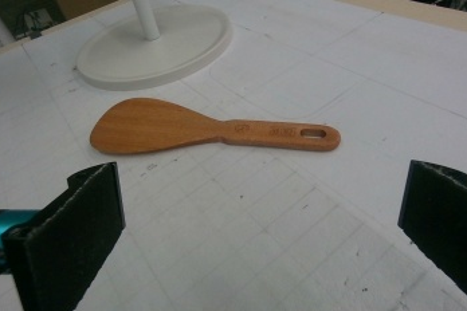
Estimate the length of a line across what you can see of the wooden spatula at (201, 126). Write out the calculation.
Real size ≈ 21.1 cm
Edge pixels: (95, 126), (328, 126)
Apparent size = 328 - 95 = 233 px
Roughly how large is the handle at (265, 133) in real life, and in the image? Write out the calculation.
Real size ≈ 9.1 cm
Edge pixels: (225, 130), (340, 139)
Apparent size = √((340 - 225)² + (139 - 130)²) = 115 px
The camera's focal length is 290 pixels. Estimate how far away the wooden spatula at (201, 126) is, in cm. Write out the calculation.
Distance from the camera = focal length × real size / apparent size = 290 × 21.1 / 233 = 26.3 cm
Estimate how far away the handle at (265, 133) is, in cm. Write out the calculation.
Distance from the camera = focal length × real size / apparent size = 290 × 9.1 / 115 = 22.9 cm
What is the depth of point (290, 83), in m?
0.291
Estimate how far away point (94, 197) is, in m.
0.077
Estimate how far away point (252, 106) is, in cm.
27.5
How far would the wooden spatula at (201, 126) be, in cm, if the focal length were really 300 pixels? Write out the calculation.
Distance from the camera = focal length × real size / apparent size = 300 × 21.1 / 233 = 27.2 cm
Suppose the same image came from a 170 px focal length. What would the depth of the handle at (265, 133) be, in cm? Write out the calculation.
Distance from the camera = focal length × real size / apparent size = 170 × 9.1 / 115 = 13.5 cm
